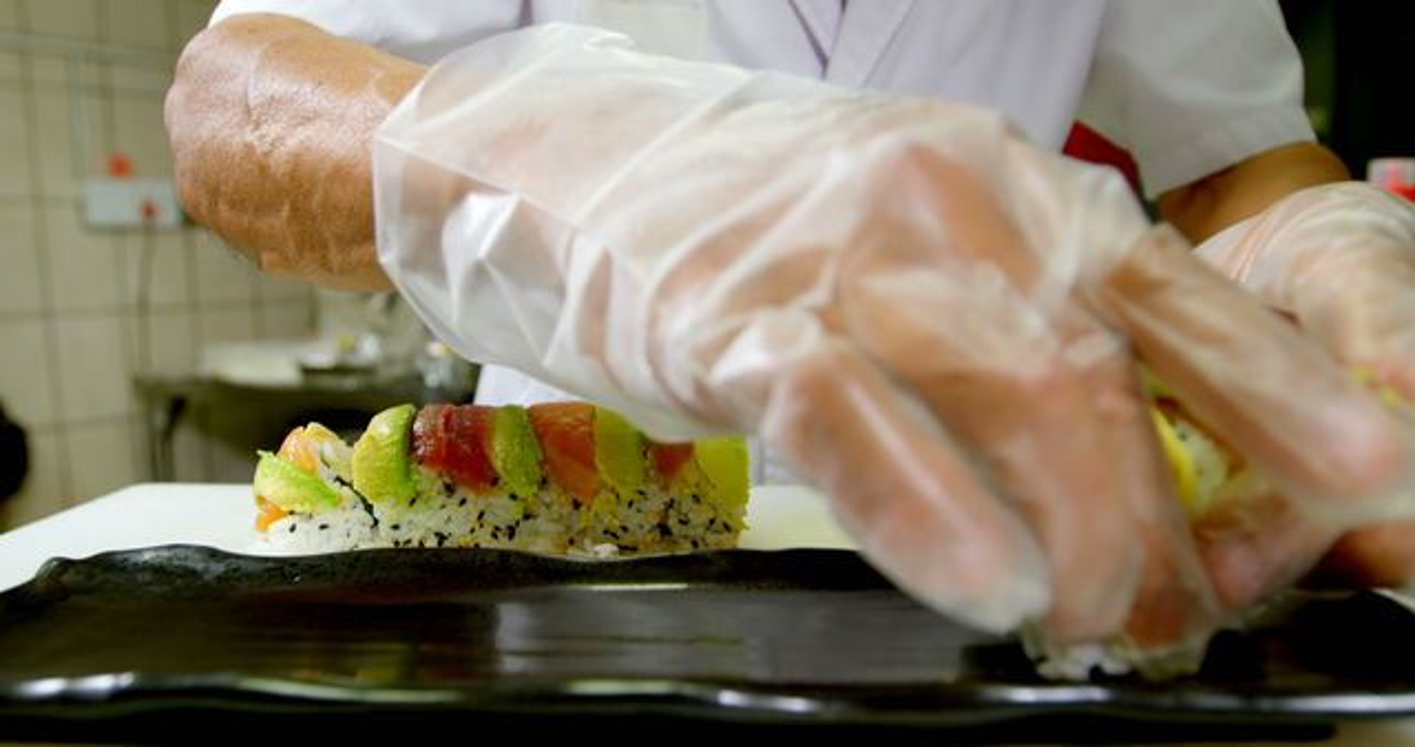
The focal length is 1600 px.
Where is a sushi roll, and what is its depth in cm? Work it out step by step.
Pixel: (502, 482)
Edges: (255, 482), (746, 487)
Size in pixels = √((746 − 255)² + (487 − 482)²) = 491 px
Actual size ≈ 17.1 cm
Distance = focal length × actual size ÷ size in pixels = 1600 × 17.1 ÷ 491 = 55.7 cm
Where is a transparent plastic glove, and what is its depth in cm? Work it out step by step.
Pixel: (861, 310)
Edges: (392, 124), (1382, 487)
Size in pixels = √((1382 − 392)² + (487 − 124)²) = 1054 px
Actual size ≈ 25.0 cm
Distance = focal length × actual size ÷ size in pixels = 1600 × 25.0 ÷ 1054 = 38.0 cm
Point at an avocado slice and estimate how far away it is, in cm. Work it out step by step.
Pixel: (385, 458)
Edges: (379, 502), (392, 407)
Size in pixels = √((392 − 379)² + (502 − 407)²) = 96 px
Actual size ≈ 3.3 cm
Distance = focal length × actual size ÷ size in pixels = 1600 × 3.3 ÷ 96 = 55.0 cm
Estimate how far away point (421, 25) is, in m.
0.581
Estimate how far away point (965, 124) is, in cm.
38.4
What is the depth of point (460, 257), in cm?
41.8
